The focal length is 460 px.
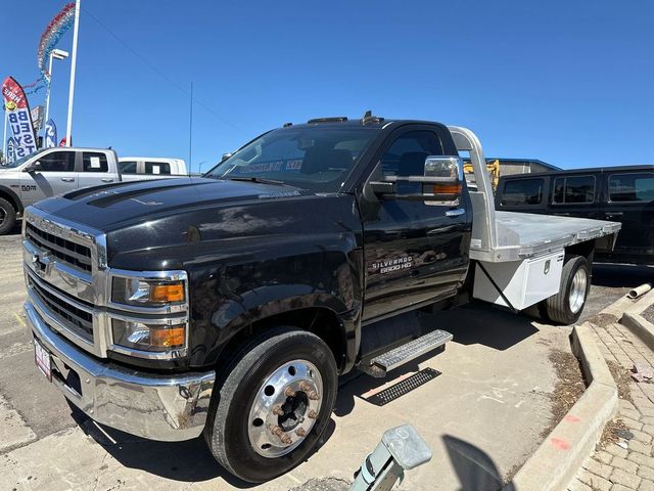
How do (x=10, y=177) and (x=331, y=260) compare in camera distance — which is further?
(x=10, y=177)

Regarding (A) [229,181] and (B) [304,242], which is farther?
(A) [229,181]

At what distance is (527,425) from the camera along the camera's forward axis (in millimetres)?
3375

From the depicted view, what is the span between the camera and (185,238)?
2139 mm

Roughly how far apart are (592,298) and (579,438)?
17.3 ft

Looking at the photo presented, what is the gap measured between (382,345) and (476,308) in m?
3.39

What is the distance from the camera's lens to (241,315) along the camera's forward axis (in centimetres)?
222

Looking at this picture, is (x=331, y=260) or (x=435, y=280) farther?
(x=435, y=280)

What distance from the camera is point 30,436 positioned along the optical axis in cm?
292

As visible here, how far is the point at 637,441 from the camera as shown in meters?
3.23

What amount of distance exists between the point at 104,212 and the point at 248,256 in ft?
2.60

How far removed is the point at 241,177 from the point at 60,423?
2.08 m

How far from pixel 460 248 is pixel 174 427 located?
104 inches

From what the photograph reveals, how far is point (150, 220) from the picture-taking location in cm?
215

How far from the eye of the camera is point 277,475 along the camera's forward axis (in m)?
2.57

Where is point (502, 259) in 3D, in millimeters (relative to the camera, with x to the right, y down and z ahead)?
(1528, 120, 4039)

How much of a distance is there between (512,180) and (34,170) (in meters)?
10.9

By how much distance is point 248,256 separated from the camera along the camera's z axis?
7.38 ft

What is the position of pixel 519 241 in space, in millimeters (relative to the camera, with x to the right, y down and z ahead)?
(1772, -33, 4262)

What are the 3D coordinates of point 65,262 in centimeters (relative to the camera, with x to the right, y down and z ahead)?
(-134, 9, 238)

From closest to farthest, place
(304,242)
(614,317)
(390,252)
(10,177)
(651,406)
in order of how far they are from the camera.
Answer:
(304,242), (390,252), (651,406), (614,317), (10,177)

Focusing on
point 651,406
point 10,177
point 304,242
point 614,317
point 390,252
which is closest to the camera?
point 304,242

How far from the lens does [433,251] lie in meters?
3.53
